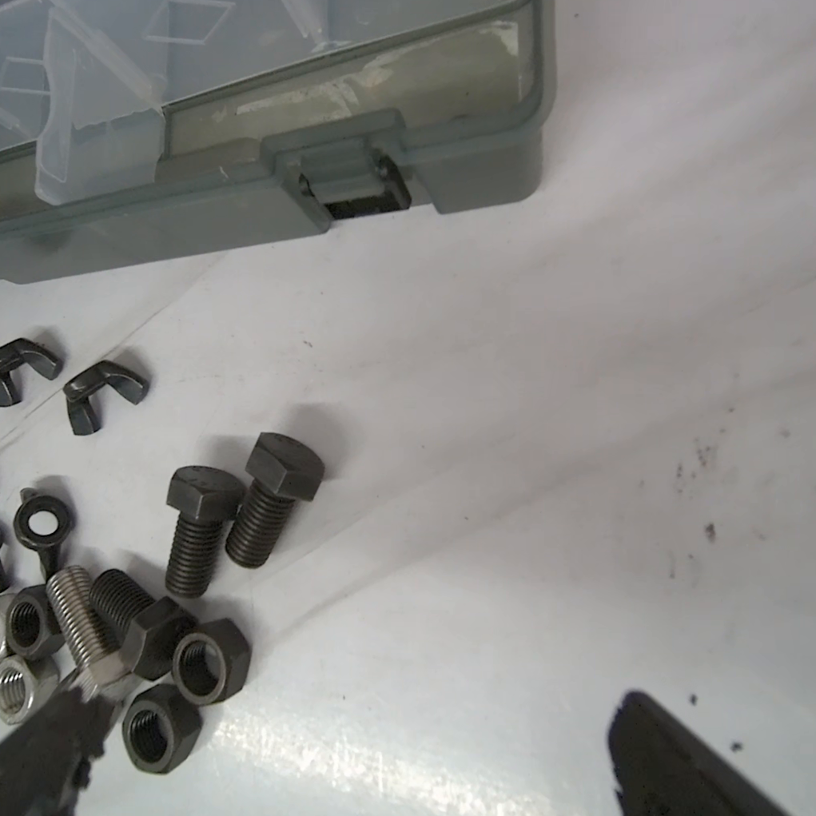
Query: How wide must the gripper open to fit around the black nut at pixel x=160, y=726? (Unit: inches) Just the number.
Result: 1.1
